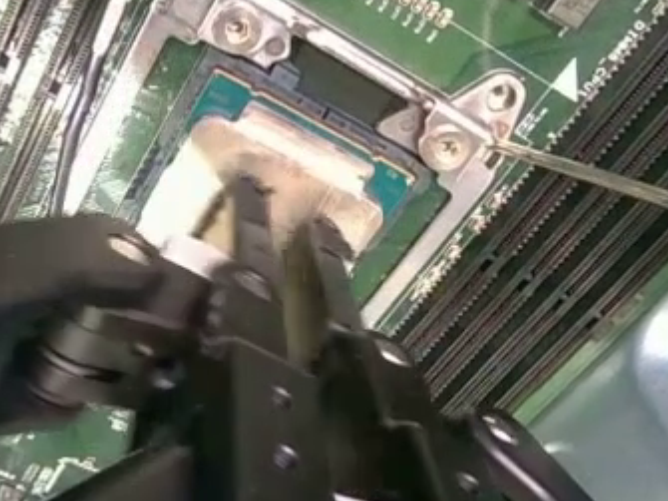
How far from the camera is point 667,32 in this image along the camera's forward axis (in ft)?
0.50

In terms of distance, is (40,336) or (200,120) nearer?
(40,336)

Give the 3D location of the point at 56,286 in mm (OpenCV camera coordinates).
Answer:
(-34, 4, 93)

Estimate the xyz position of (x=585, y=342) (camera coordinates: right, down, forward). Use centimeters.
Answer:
(5.7, 2.1, 19.1)

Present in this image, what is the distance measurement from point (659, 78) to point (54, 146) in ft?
0.38

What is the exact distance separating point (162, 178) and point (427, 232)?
5.6 cm

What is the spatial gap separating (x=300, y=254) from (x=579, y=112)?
61mm

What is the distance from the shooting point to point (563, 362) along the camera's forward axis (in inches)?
7.61

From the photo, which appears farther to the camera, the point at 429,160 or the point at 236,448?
the point at 429,160

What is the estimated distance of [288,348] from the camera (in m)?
0.11

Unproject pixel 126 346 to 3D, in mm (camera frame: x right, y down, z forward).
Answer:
(-27, 13, 102)

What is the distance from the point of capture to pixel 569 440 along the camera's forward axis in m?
0.20

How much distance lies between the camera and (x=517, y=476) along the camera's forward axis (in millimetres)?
112

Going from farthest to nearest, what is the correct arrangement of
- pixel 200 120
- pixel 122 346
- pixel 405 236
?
pixel 405 236 → pixel 200 120 → pixel 122 346

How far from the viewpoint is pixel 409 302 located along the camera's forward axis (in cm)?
18.0

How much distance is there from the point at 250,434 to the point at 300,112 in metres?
0.08

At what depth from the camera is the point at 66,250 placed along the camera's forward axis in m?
0.10

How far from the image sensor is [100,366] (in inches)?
4.00

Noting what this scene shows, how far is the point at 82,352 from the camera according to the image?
0.10 m

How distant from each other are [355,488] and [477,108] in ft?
0.27

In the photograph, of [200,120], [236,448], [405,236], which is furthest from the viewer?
[405,236]

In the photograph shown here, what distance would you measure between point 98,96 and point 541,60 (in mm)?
83

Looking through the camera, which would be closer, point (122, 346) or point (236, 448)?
point (236, 448)
